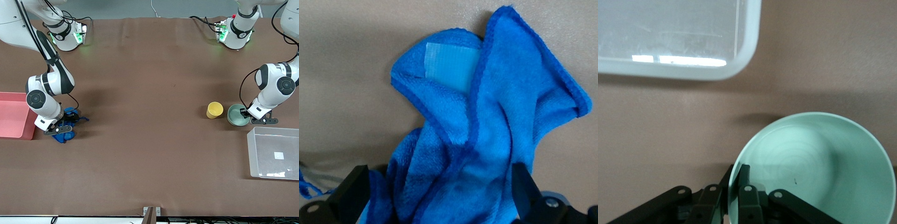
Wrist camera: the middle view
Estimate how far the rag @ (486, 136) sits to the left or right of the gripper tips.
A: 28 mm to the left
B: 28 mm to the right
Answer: B
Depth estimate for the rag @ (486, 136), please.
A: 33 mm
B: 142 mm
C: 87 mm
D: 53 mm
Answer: B
